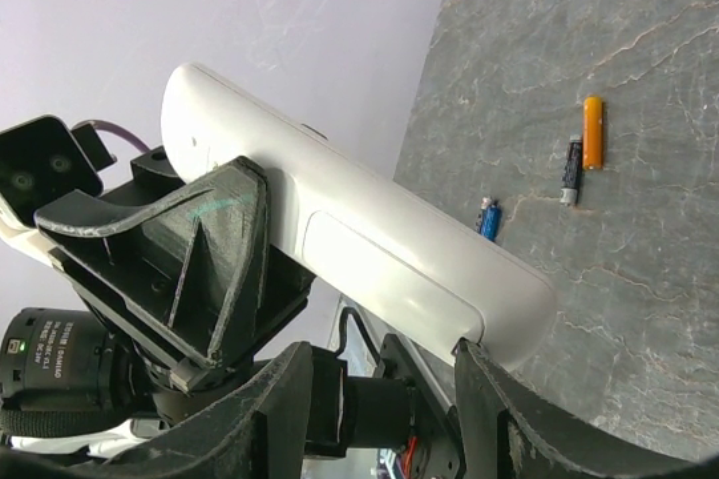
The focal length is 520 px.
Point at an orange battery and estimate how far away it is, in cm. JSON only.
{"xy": [593, 108], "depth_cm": 30.2}
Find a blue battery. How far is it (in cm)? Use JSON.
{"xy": [492, 216], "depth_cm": 39.4}
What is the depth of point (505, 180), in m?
0.394
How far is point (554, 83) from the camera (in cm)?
35.4
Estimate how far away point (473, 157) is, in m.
0.446
